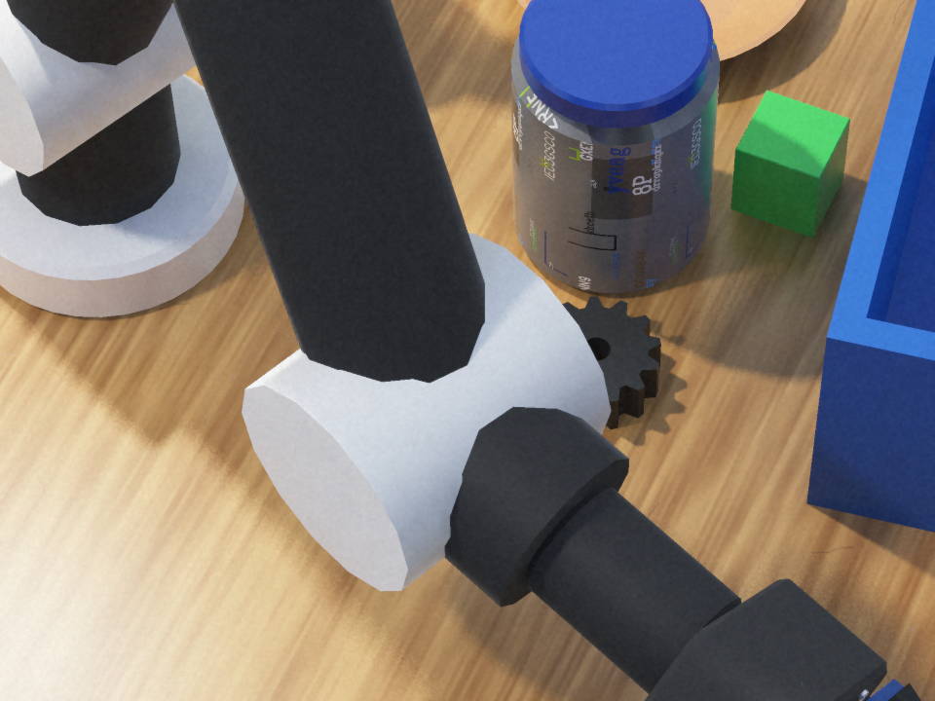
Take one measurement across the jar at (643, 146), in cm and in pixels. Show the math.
Actual size ≈ 8.4 cm
Edges: (512, 146), (714, 146)
Apparent size = 714 - 512 = 202 px
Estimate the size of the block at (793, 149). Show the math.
Actual size ≈ 5.5 cm
Edges: (768, 222), (809, 105)
Apparent size = √((809 - 768)² + (222 - 105)²) = 124 px
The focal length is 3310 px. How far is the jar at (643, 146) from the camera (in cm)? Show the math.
Distance = focal length · actual size / apparent size = 3310 · 8.4 / 202 = 137.6 cm
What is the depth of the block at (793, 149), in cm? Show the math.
Distance = focal length · actual size / apparent size = 3310 · 5.5 / 124 = 146.8 cm
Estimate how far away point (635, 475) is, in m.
1.37
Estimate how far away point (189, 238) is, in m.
1.41
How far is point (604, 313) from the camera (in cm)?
139.4
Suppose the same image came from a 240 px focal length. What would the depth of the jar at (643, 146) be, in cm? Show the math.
Distance = focal length · actual size / apparent size = 240 · 8.4 / 202 = 10.0 cm
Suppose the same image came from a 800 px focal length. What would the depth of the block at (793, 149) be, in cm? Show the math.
Distance = focal length · actual size / apparent size = 800 · 5.5 / 124 = 35.5 cm
